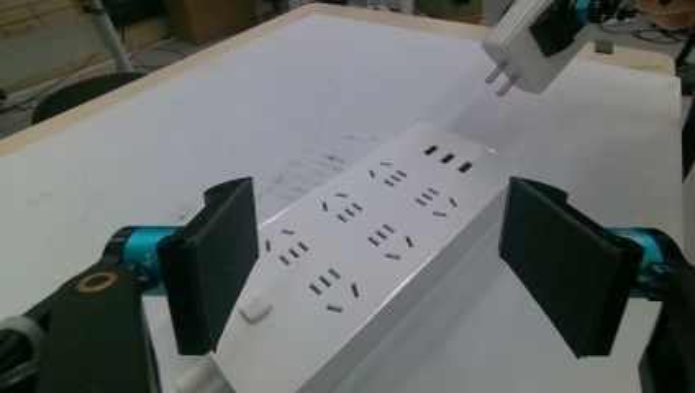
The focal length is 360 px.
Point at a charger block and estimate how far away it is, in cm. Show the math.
Pixel: (361, 246)
Endpoints: (297, 202), (406, 310)
Apparent size = √((406 − 297)² + (310 − 202)²) = 153 px
Physical size ≈ 9.0 cm
Depth = focal length × physical size / apparent size = 360 × 9.0 / 153 = 21.2 cm
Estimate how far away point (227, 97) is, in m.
0.387
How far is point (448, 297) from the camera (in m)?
0.202
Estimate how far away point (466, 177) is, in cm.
23.1
